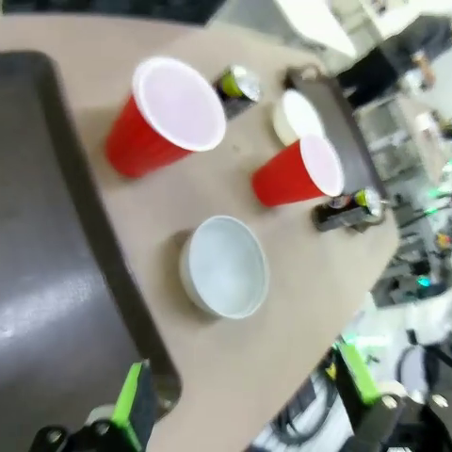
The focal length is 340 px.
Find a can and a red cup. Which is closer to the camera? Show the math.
Can: pixel (236, 85), depth ≈ 36.7 cm
Red cup: pixel (305, 171), depth ≈ 43.2 cm
Compare the depths: 36.7 < 43.2
Answer: can
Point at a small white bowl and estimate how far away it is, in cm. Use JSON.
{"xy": [223, 268], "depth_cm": 41.2}
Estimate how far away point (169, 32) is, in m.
0.493
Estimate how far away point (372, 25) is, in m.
2.369
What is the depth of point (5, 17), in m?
0.281
